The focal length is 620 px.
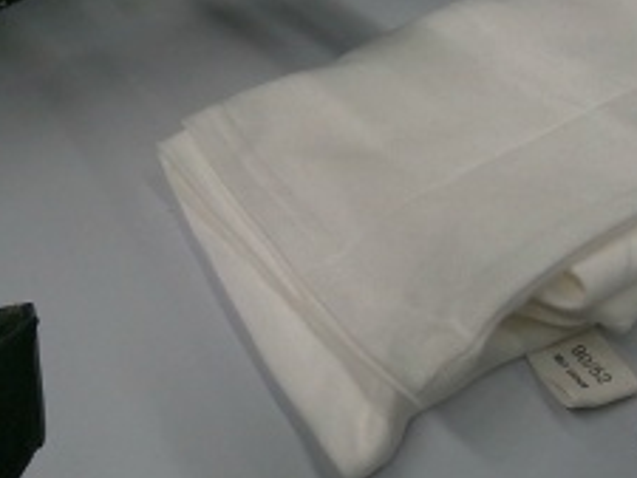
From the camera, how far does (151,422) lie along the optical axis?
176mm

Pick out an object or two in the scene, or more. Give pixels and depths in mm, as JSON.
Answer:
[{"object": "small sewn label", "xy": [584, 369], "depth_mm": 166}]

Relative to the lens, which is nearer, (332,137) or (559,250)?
(559,250)

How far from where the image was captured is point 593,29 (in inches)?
8.58

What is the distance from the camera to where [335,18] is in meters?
0.284

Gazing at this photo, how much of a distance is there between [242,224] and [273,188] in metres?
0.016

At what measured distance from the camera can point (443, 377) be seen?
5.62 inches

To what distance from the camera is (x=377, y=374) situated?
15.6 centimetres

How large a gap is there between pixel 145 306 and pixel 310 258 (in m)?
0.060

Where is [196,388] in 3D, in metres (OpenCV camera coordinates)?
(-0.037, 0.045, 0.180)

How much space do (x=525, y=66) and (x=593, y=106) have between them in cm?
2.8

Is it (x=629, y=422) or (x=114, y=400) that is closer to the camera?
(x=629, y=422)

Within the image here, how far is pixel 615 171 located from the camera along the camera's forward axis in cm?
17.2

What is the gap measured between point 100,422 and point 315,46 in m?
0.181

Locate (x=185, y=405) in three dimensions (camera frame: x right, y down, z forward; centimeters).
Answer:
(-4.0, 5.0, 17.8)

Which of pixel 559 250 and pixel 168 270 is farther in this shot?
pixel 168 270

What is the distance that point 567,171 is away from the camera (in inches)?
6.94

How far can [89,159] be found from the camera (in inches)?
9.85
